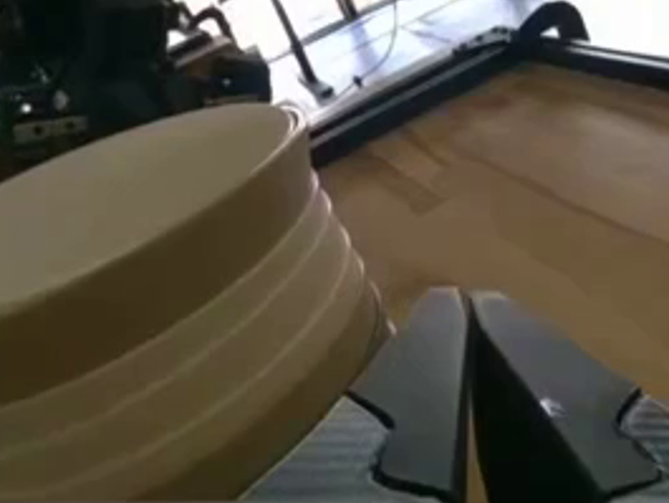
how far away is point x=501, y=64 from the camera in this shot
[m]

Depth: 0.800m.

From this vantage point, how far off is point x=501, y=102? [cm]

72.5cm.

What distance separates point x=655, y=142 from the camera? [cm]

52.7cm, roughly.

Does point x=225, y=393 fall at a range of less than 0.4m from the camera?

Yep.

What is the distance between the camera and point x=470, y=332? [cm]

That's 9.2cm.

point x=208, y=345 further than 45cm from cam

Nope.

